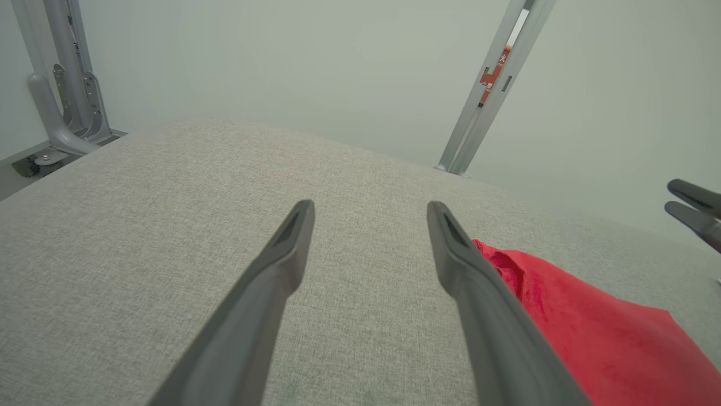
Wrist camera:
1. Can you tell if point (x=524, y=219) is closer to the camera than point (x=468, y=110)? Return a boolean.
True
2. Estimate the camera's range to point (x=618, y=229). (in mm)
~437 mm
3. Which is nearer to us in this shot, point (x=110, y=133) or point (x=481, y=298)?
Point (x=481, y=298)
4. Has point (x=196, y=96) got more than 400 mm of space between it and the camera? Return a boolean.
True
5. Tell me how far into the scene point (x=577, y=34) sits, measured from the camera. (in mm)
~550 mm
